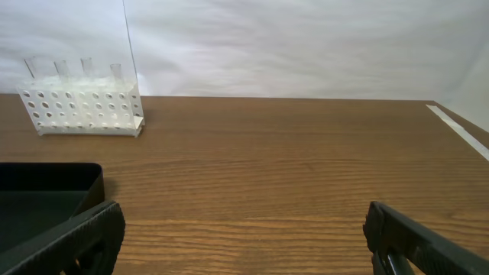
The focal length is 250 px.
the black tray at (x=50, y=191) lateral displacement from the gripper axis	0.267 metres to the left.
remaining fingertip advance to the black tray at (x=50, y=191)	0.149 metres.
